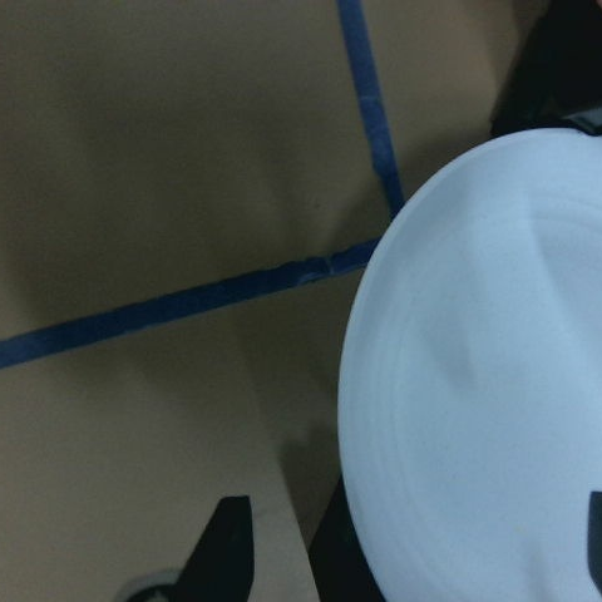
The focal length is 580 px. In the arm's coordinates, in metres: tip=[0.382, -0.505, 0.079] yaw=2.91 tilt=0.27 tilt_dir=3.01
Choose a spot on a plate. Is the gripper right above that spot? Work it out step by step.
Plate: pixel (558, 335)
Spot straight below the gripper: (378, 464)
Gap right in the image ≈ 0.081 m
Gap up in the image ≈ 0.037 m
Image right, in the arm's axes = (cos(yaw), sin(yaw)) = (cos(2.91), sin(2.91)) = (-0.973, 0.230)
Image up, in the arm's axes = (-sin(yaw), cos(yaw)) = (-0.230, -0.973)
Move = gap right × image right + gap up × image up = 0.081 × (-0.973, 0.230) + 0.037 × (-0.230, -0.973) = (-0.087, -0.017) m
New position = tip + move = (0.382, -0.505) + (-0.087, -0.017) = (0.295, -0.522) m
Length of the move = √((-0.087)² + (-0.017)²) = 0.089 m
Lined up (within 0.02 m)? 0.089 ≥ 0.02, so no
